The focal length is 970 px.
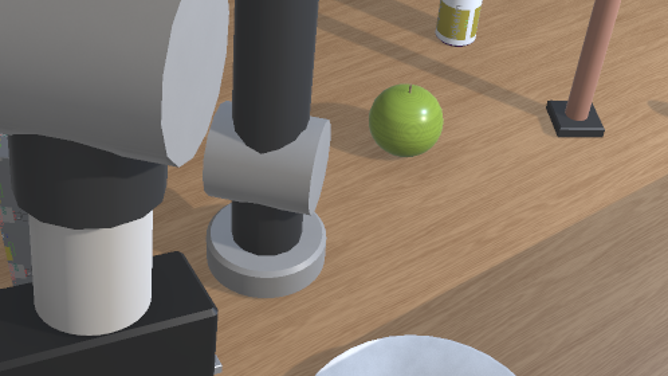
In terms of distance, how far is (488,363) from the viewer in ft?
2.716

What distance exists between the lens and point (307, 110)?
81.6 cm

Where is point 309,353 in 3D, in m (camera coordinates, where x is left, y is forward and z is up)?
(0.021, 0.854, -0.145)

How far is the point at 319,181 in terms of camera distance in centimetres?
86.9

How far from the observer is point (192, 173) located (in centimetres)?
102.5

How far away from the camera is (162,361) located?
0.484 meters

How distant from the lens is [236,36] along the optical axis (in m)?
0.773

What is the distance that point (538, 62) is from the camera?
4.039 feet

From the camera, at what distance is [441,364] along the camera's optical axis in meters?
0.834

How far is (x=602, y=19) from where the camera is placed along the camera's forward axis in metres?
1.026
